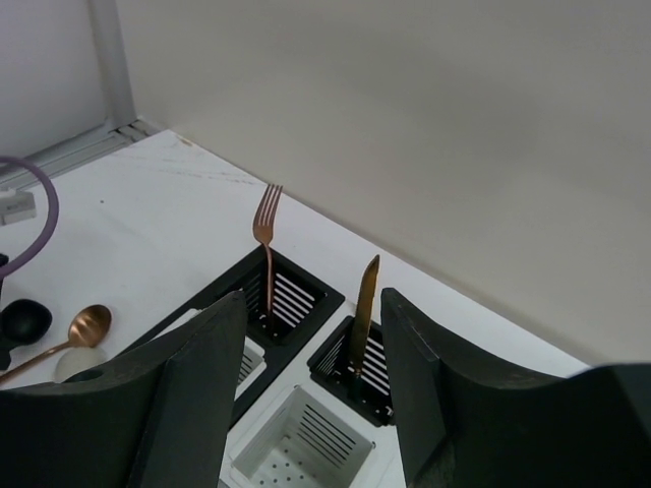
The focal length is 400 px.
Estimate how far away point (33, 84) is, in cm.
66.2
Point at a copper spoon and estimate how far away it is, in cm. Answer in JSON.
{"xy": [92, 324], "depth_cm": 44.3}
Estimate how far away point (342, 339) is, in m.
0.377
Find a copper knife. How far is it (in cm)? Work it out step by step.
Position in the image: (369, 280)
Opposite edges: (353, 369), (373, 258)
Size in pixels = sqrt((373 - 353)^2 + (369 - 258)^2) = 113 px
Actual size ≈ 11.0 cm
Distance = focal length * actual size / size in pixels = 400 * 11.0 / 113 = 38.9 cm
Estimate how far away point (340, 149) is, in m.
0.586
